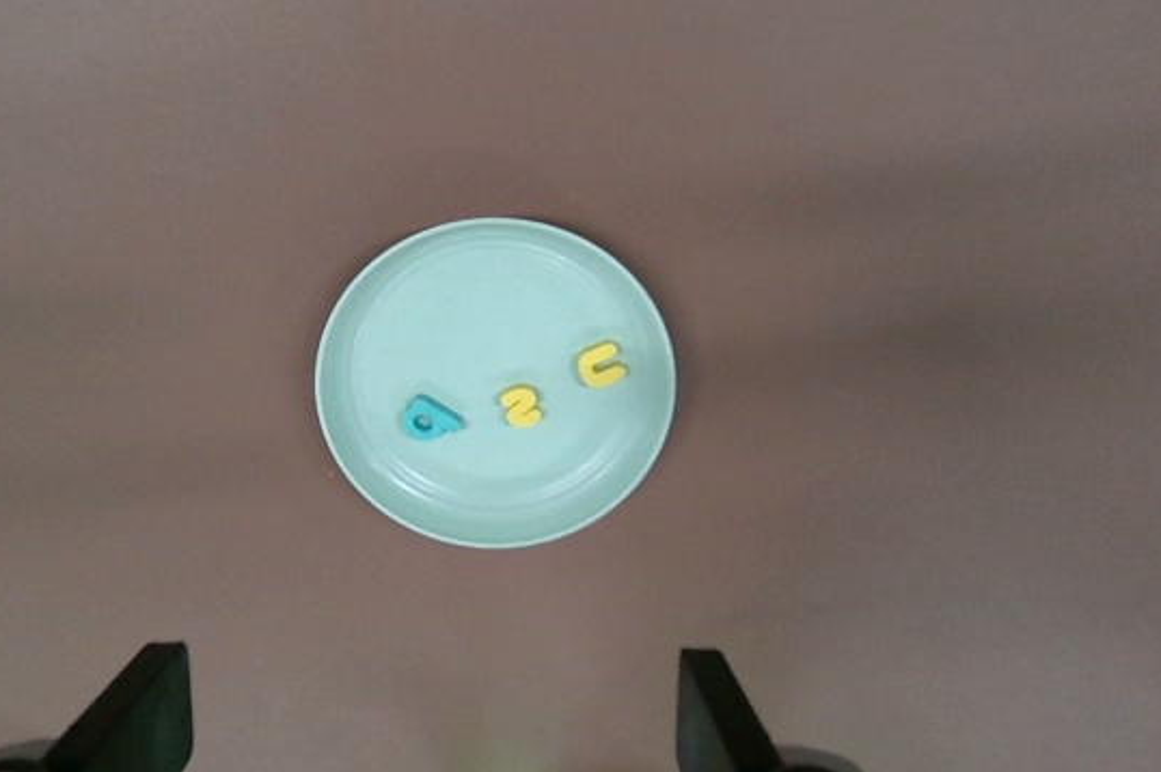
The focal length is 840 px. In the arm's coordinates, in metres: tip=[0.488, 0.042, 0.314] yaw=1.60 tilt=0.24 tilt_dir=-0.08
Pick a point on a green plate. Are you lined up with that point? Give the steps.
Green plate: at (449, 307)
Where the gripper would land: (485, 275)
Gap right in the image ≈ -0.020 m
Gap up in the image ≈ -0.018 m
Image right, in the arm's axes = (cos(yaw), sin(yaw)) = (cos(1.60), sin(1.60)) = (-0.029, 1.000)
Image up, in the arm's axes = (-sin(yaw), cos(yaw)) = (-1.000, -0.029)
Move = gap right × image right + gap up × image up = -0.020 × (-0.029, 1.000) + (-0.018) × (-1.000, -0.029) = (0.019, -0.019) m
Target = tip + move = (0.488, 0.042) + (0.019, -0.019) = (0.507, 0.023) m
Distance to move = √(0.019² + (-0.019)²) = 0.027 m
Lined up (within 0.02 m)? 0.027 ≥ 0.02, so no
